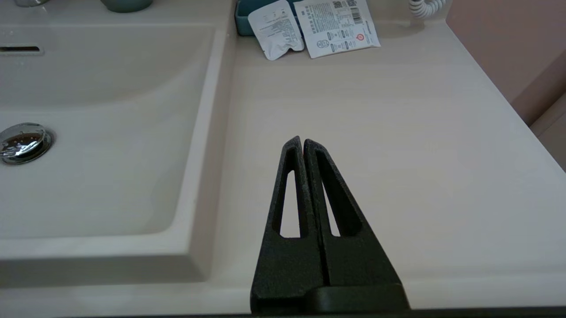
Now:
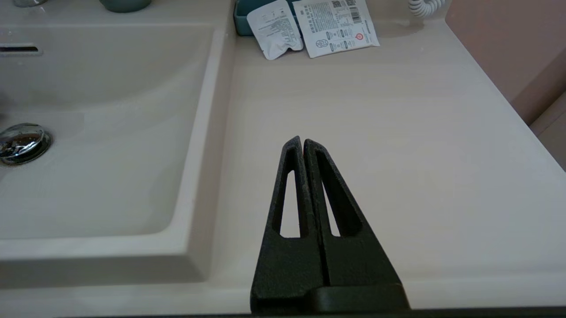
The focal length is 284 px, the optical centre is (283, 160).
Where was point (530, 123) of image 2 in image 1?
[531, 124]
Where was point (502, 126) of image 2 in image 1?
[503, 127]
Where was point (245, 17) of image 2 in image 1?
[246, 18]
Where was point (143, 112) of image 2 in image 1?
[144, 112]
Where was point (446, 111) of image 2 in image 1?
[447, 112]
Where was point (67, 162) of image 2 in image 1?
[69, 162]
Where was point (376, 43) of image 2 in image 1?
[377, 44]
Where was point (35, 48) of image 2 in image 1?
[37, 48]
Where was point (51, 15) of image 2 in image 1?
[53, 15]
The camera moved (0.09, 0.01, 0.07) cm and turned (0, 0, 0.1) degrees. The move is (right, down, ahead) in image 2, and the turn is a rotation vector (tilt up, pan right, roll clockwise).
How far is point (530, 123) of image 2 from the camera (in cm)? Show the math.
Match in image 1: (531, 124)
Lens distortion: too large to triangulate
Depth by eye ≈ 73.2 cm
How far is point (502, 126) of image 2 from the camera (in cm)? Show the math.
Match in image 1: (503, 127)
Lens distortion: too large to triangulate
Depth by eye ≈ 33.6 cm
